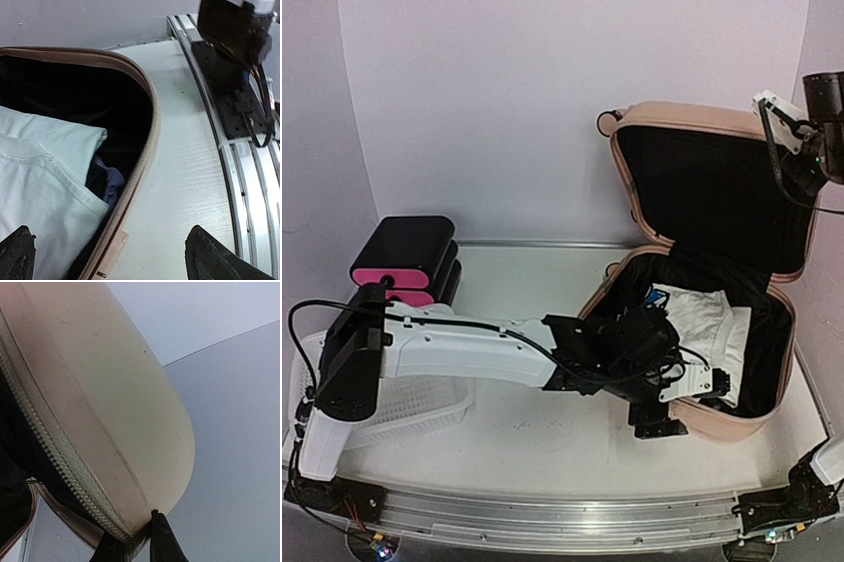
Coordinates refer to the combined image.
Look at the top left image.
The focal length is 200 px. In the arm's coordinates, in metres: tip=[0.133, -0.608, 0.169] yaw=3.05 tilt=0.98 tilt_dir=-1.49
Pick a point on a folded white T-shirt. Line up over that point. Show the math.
Folded white T-shirt: pixel (7, 186)
Where the gripper would land: (141, 239)
Error right in the image ≈ -0.141 m
Error up in the image ≈ 0.049 m
Image right, in the arm's axes = (cos(yaw), sin(yaw)) = (cos(3.05), sin(3.05)) = (-0.996, 0.091)
Image up, in the arm's axes = (-sin(yaw), cos(yaw)) = (-0.091, -0.996)
Move = error right × image right + error up × image up = -0.141 × (-0.996, 0.091) + 0.049 × (-0.091, -0.996) = (0.136, -0.062) m
New position = tip + move = (0.133, -0.608) + (0.136, -0.062) = (0.269, -0.670) m
Distance to move = √(0.136² + (-0.062)²) = 0.149 m
Lined up to begin with (within 0.02 m)? 0.149 ≥ 0.02, so no
